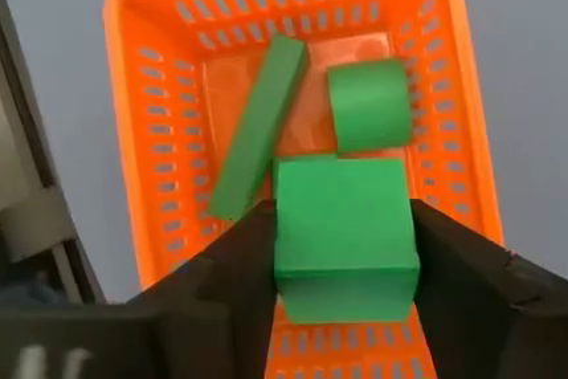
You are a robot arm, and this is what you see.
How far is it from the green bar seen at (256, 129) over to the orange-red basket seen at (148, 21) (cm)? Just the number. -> 5.6
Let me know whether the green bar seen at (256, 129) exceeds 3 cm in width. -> No
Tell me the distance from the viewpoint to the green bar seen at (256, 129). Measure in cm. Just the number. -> 17.0
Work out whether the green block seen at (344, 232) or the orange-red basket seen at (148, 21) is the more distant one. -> orange-red basket
